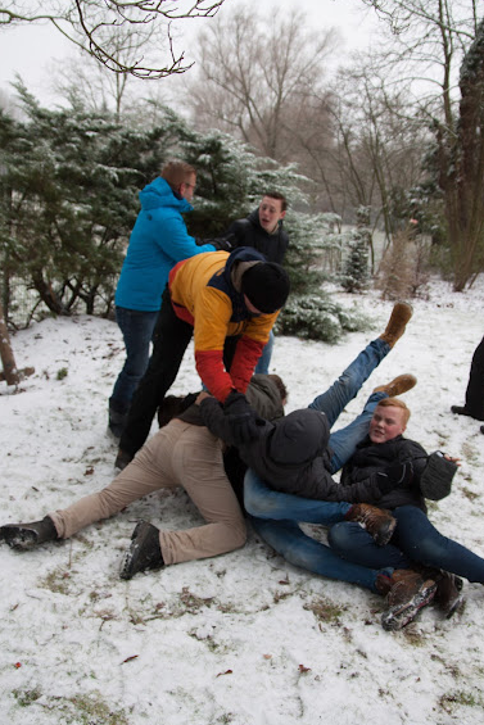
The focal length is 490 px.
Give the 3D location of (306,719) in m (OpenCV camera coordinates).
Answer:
(0.23, 1.29, 1.75)

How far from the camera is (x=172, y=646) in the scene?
2.05 metres

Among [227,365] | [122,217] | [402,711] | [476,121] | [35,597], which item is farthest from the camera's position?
[476,121]

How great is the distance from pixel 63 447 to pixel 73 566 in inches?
55.5

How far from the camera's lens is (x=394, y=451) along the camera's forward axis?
2908 mm

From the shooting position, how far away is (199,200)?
6.91 meters

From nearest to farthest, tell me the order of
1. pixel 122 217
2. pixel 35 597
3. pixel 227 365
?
pixel 35 597, pixel 227 365, pixel 122 217

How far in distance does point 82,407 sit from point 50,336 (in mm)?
2723

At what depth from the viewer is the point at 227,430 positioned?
97.0 inches

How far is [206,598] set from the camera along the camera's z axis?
92.6 inches

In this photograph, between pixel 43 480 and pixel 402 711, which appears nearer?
pixel 402 711

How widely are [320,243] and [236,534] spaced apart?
5173 millimetres

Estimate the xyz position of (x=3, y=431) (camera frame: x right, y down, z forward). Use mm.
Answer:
(-1862, 543, 3831)

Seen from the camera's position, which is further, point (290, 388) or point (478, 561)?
point (290, 388)

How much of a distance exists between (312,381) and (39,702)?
13.0 feet

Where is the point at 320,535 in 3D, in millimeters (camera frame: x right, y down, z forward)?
(469, 1040, 2928)

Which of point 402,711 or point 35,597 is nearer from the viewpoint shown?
point 402,711

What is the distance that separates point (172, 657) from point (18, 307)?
243 inches

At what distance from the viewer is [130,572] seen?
7.91 ft

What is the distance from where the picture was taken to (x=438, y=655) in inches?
80.5

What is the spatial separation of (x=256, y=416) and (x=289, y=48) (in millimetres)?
27703

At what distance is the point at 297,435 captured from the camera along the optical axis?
7.61 ft

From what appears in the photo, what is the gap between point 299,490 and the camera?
252 cm
